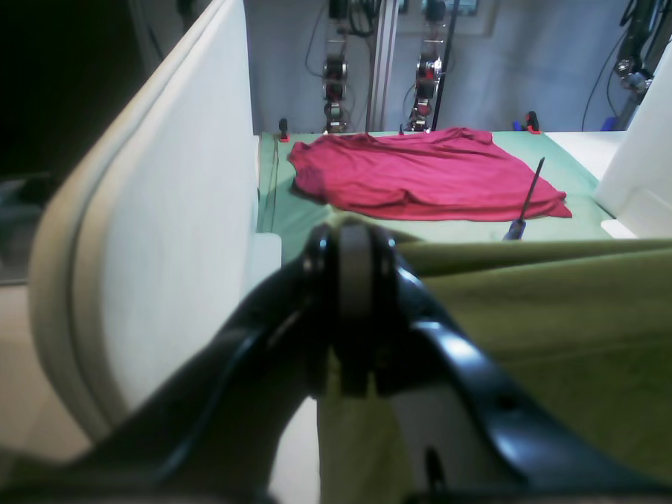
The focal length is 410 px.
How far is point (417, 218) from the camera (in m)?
0.941
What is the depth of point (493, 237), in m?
0.882
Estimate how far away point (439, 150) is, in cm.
116.3
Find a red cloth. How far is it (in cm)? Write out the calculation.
Pixel: (438, 176)
Endpoints: (297, 172), (533, 175)
Size in pixels = sqrt((533 - 297)^2 + (175 - 172)^2) = 236 px
True size ≈ 62.1 cm
Depth = focal length * true size / size in pixels = 410 * 62.1 / 236 = 107.9 cm
